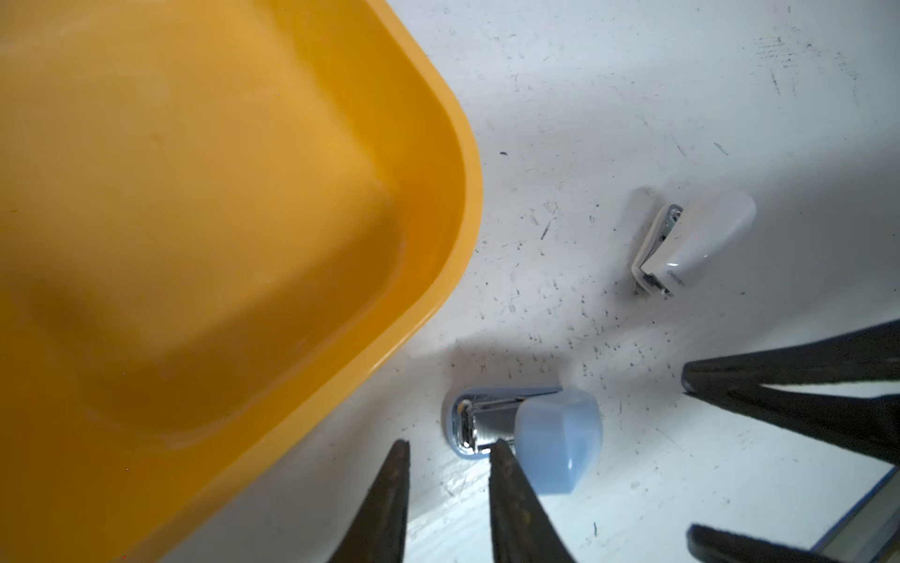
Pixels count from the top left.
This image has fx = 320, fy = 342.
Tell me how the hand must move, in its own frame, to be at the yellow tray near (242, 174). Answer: 0.089 m to the left, 0.062 m up and 0.083 m forward
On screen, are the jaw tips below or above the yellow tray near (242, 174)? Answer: Below
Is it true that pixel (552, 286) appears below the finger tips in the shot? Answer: Nope
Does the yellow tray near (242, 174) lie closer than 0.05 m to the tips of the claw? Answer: Nope
